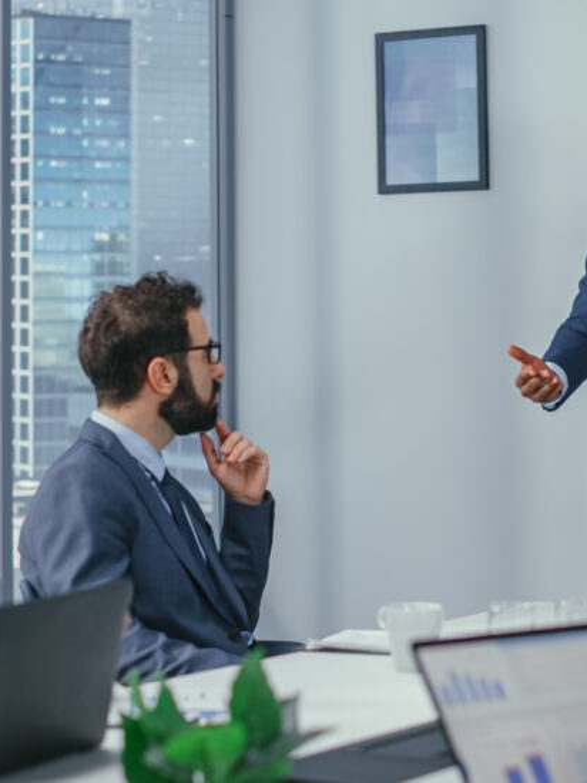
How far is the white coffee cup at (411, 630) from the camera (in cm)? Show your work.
Opposite edges: (410, 601), (410, 672)
Actual size ≈ 10.3 cm
Size in pixels = 672 - 601 = 71 px
Focal length ≈ 1710 px
Distance from the camera = focal length × actual size / size in pixels = 1710 × 10.3 / 71 = 248.1 cm
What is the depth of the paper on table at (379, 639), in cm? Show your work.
Opposite edges: (307, 649), (488, 626)
Actual size ≈ 29.4 cm
Size in pixels = √((488 - 307)² + (649 - 626)²) = 182 px
Distance from the camera = focal length × actual size / size in pixels = 1710 × 29.4 / 182 = 276.2 cm
